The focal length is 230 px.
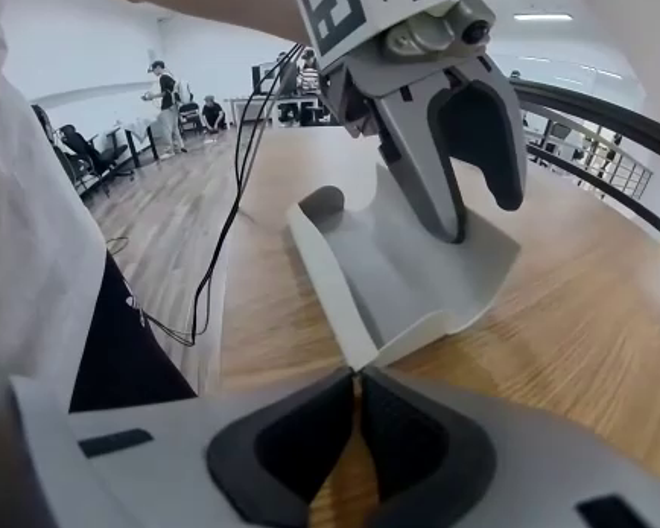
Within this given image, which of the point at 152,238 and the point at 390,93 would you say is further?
the point at 152,238

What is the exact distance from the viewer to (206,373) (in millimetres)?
816

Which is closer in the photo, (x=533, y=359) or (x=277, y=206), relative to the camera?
(x=533, y=359)

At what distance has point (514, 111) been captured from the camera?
0.108m

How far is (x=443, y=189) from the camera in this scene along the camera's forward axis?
0.112 m

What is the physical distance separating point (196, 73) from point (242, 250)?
17.114ft

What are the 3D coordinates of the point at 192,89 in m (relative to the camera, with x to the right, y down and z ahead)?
(-2.673, -3.214, 3.367)

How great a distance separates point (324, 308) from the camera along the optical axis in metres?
0.140

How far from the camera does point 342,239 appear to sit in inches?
7.50

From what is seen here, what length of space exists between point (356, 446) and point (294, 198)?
245 millimetres

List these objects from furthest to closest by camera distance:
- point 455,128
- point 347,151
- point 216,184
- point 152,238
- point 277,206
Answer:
1. point 216,184
2. point 152,238
3. point 347,151
4. point 277,206
5. point 455,128

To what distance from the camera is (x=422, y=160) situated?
0.107m

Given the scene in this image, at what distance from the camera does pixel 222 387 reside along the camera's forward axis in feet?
0.360

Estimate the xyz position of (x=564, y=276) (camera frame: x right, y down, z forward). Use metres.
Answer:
(0.223, 0.014, 0.154)

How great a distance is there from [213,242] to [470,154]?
156.6 centimetres

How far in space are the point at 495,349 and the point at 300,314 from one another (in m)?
0.124

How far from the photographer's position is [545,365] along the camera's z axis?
100mm

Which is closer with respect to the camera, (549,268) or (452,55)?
(452,55)

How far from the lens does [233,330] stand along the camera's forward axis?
0.137m

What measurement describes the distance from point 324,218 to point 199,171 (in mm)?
3050

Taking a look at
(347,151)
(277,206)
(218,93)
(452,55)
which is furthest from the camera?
(218,93)

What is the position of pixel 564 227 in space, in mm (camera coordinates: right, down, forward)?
(326, -49, 222)

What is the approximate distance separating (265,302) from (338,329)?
5.5cm
